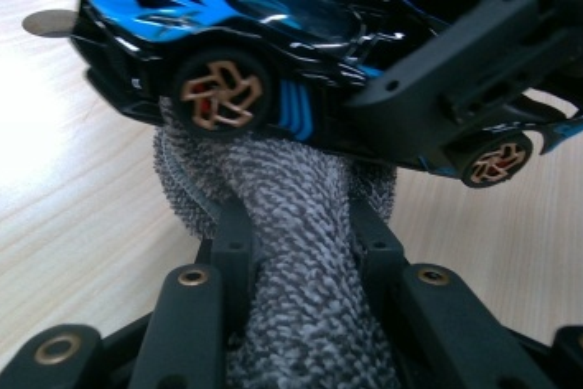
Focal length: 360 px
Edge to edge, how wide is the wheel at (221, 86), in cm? 2.2cm.
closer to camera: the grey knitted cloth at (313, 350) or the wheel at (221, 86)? The grey knitted cloth.
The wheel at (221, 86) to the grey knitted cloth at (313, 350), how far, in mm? 56mm.
